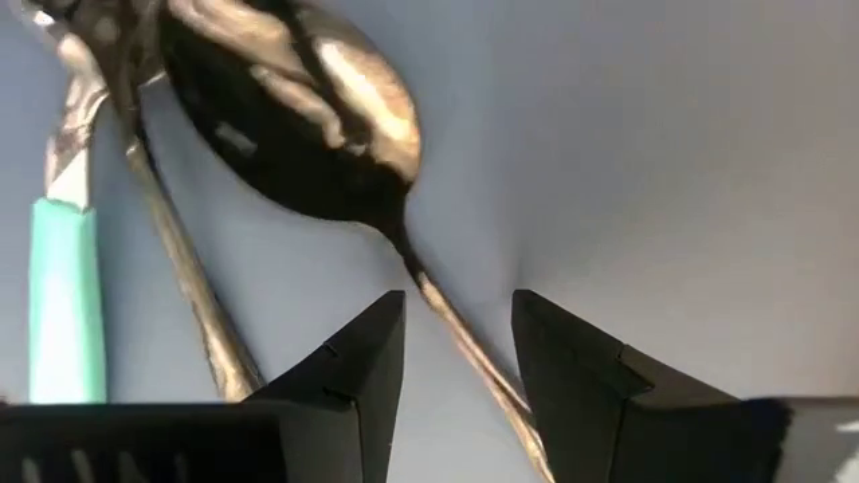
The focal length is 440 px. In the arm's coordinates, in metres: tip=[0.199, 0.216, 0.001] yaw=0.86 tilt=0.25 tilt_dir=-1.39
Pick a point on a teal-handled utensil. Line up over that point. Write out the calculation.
Teal-handled utensil: pixel (66, 295)
Where the gripper would land: (473, 305)
Offset right in the image: about -0.101 m
Offset up in the image: about 0.004 m
Image right, in the arm's axes = (cos(yaw), sin(yaw)) = (cos(0.86), sin(0.86)) = (0.652, 0.758)
Image up, in the arm's axes = (-sin(yaw), cos(yaw)) = (-0.758, 0.652)
Move = offset right * image right + offset up * image up = -0.101 * (0.652, 0.758) + 0.004 * (-0.758, 0.652) = (-0.069, -0.074) m
Goal = tip + move = (0.199, 0.216) + (-0.069, -0.074) = (0.130, 0.142) m
Length of the move = sqrt((-0.069)^2 + (-0.074)^2) = 0.101 m
Lined up already (within 0.02 m)? 0.101 >= 0.02, so no
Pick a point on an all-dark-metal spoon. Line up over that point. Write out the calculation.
All-dark-metal spoon: pixel (297, 94)
Where the gripper would land: (473, 305)
Offset right in the image: about -0.039 m
Offset up in the image: about 0.052 m
Image right, in the arm's axes = (cos(yaw), sin(yaw)) = (cos(0.86), sin(0.86)) = (0.652, 0.758)
Image up, in the arm's axes = (-sin(yaw), cos(yaw)) = (-0.758, 0.652)
Move = offset right * image right + offset up * image up = -0.039 * (0.652, 0.758) + 0.052 * (-0.758, 0.652) = (-0.065, 0.004) m
Goal = tip + move = (0.199, 0.216) + (-0.065, 0.004) = (0.134, 0.220) m
Length of the move = sqrt((-0.065)^2 + 0.004^2) = 0.065 m
Lined up already (within 0.02 m)? 0.065 >= 0.02, so no
